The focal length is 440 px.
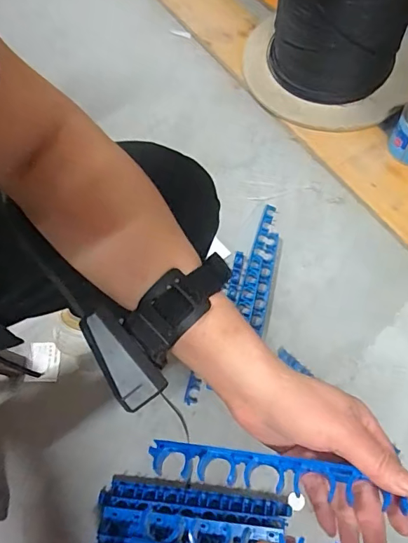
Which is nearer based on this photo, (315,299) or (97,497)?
(97,497)

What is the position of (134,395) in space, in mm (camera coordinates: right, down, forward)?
(-44, 81, 280)

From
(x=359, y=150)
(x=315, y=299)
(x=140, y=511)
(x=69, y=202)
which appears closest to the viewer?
(x=69, y=202)

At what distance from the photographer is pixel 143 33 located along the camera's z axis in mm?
1066

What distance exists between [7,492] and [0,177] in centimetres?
59.0

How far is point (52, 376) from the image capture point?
29.37 inches

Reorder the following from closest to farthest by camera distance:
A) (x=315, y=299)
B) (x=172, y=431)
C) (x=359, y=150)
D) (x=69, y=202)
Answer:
(x=69, y=202)
(x=172, y=431)
(x=315, y=299)
(x=359, y=150)

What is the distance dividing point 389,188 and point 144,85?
1.912 ft

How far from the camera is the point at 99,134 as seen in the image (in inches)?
11.40

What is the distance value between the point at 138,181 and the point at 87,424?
54.8 cm

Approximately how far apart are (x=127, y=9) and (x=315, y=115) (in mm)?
562

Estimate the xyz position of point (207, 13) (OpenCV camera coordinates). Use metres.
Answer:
(0.011, -0.623, 1.078)

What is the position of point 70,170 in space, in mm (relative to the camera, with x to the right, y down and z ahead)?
(-81, -61, 270)

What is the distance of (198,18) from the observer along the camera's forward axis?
107.9 cm

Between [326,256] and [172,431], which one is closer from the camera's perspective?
[172,431]

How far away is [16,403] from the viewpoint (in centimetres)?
72.3

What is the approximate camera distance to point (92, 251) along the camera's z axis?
28.3 cm

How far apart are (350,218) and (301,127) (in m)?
0.24

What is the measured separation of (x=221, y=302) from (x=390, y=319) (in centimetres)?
57.9

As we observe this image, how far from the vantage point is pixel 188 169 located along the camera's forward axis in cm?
37.4

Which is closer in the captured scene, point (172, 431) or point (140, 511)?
point (140, 511)

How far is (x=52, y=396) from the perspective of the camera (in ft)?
2.40

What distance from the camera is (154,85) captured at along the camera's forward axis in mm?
1007
